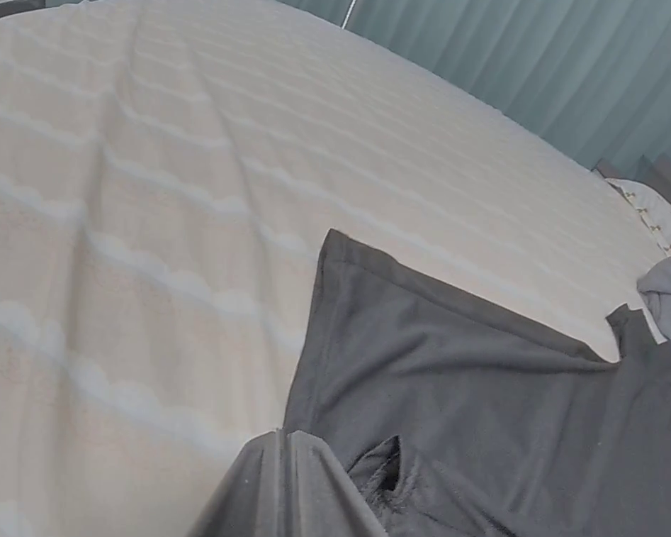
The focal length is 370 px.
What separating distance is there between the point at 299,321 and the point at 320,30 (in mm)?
994

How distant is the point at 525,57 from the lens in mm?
1305

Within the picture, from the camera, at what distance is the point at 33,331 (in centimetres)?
14.1

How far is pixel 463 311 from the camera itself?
0.963 ft

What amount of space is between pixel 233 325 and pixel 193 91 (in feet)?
0.989

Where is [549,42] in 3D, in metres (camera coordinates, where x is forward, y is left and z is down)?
(1.244, -0.894, -0.892)

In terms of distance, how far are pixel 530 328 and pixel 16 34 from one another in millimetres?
658

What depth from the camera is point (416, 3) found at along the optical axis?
1.243 m

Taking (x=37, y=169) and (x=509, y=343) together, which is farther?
(x=509, y=343)

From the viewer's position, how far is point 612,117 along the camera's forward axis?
1.387m

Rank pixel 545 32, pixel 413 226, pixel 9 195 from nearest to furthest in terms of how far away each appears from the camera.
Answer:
1. pixel 9 195
2. pixel 413 226
3. pixel 545 32

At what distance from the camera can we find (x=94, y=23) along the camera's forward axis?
398 mm

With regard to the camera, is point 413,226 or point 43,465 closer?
point 43,465

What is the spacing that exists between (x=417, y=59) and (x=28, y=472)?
5.443ft

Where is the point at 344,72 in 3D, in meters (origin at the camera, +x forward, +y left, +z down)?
(0.663, -0.024, -0.379)

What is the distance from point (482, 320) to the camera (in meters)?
0.296

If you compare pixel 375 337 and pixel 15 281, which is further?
pixel 375 337

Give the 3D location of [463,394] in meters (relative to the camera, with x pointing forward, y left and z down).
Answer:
(0.236, -0.086, 0.084)

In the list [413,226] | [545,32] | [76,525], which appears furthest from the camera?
[545,32]

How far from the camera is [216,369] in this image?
18.1 cm

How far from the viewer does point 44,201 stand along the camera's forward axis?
7.52 inches

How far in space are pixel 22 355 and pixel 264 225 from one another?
0.181 m

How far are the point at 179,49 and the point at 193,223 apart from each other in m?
0.364
